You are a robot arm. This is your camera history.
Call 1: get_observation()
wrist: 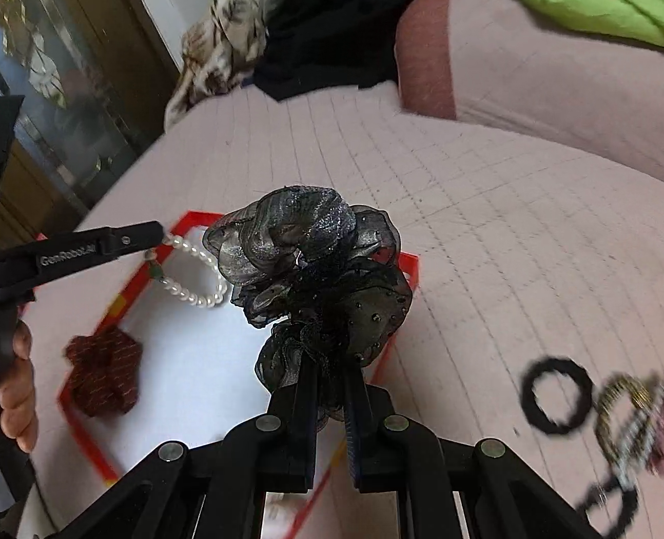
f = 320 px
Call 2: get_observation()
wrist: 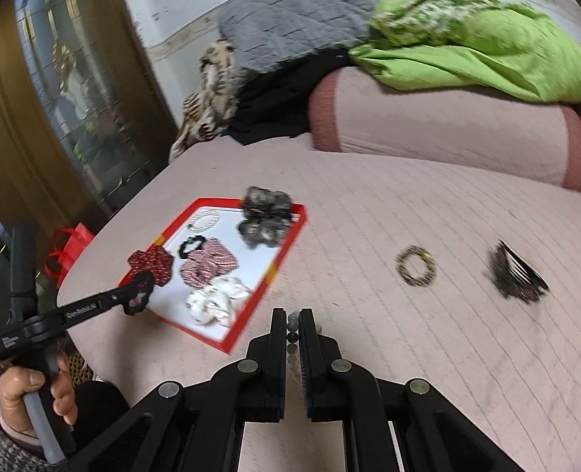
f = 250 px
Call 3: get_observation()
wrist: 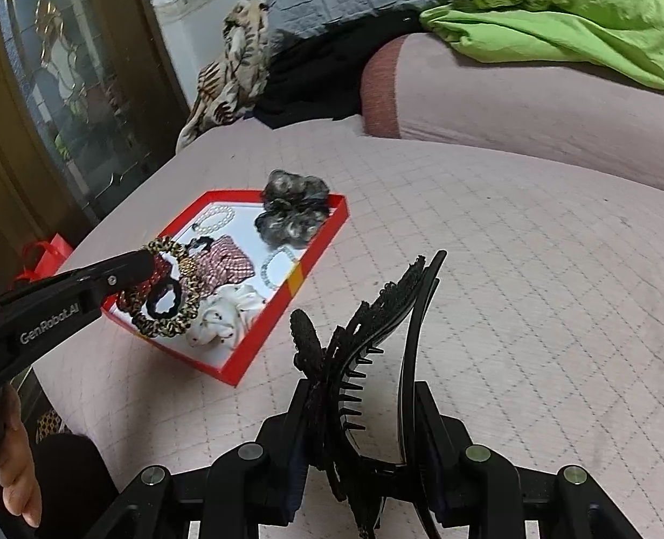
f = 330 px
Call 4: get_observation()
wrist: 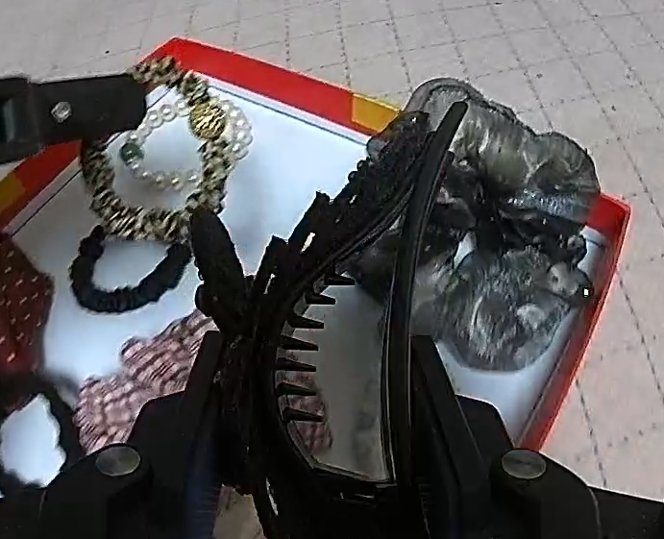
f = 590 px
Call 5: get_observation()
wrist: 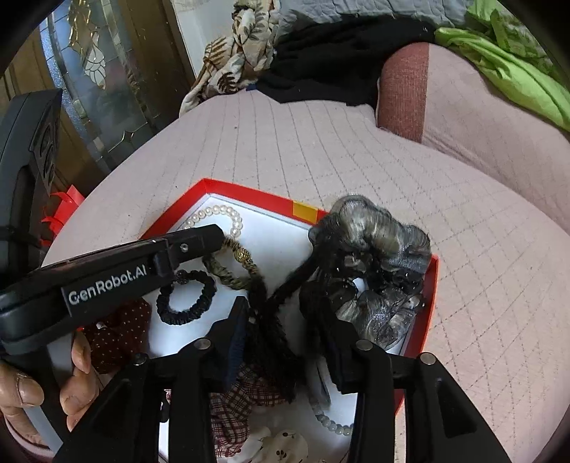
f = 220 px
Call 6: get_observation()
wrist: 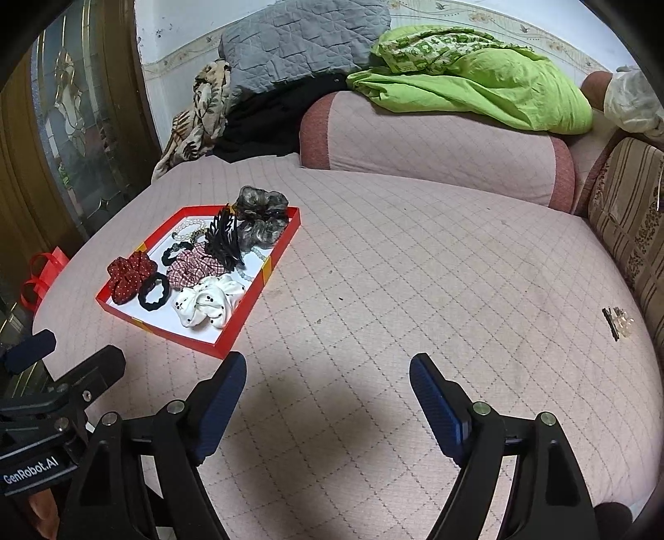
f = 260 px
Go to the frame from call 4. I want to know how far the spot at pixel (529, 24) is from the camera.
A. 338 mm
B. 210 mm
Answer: A
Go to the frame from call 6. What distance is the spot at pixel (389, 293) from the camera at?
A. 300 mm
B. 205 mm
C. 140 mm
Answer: A
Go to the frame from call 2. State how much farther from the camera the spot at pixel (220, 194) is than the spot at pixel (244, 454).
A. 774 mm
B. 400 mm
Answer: B
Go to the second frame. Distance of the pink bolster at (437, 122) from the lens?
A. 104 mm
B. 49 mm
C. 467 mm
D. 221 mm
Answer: C
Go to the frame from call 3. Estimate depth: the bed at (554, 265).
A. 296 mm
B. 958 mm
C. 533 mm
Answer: A
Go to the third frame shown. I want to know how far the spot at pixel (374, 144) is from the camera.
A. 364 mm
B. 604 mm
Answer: B
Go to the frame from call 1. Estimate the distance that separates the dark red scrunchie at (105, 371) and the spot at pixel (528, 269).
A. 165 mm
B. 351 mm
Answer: B
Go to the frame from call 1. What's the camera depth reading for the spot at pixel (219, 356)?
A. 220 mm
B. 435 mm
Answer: A
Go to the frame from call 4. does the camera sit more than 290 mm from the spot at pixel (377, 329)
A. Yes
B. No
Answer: B
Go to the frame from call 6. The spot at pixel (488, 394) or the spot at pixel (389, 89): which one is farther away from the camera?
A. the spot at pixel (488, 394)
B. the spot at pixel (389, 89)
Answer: B
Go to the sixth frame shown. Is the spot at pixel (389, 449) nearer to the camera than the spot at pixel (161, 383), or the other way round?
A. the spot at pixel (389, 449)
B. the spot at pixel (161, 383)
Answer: A
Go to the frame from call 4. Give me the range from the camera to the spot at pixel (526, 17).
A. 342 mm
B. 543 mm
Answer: A
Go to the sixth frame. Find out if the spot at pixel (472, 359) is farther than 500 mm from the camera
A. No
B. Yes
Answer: A
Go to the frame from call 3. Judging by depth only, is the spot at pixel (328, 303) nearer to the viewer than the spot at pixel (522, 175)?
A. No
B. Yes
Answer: B
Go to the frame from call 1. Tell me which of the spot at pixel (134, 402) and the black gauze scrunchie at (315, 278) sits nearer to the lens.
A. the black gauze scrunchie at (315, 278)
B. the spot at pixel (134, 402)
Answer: A
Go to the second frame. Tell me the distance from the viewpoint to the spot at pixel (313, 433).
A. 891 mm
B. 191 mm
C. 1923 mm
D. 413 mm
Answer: B
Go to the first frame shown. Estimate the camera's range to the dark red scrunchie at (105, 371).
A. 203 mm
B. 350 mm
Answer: A
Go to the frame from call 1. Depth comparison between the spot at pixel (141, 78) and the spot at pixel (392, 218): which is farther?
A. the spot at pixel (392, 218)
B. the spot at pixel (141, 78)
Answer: B
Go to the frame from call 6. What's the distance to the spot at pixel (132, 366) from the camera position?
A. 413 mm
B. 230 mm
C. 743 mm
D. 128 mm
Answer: B
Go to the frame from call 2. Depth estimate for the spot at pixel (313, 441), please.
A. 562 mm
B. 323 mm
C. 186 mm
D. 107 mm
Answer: C
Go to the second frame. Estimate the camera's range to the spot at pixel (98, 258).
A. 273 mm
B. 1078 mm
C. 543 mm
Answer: C
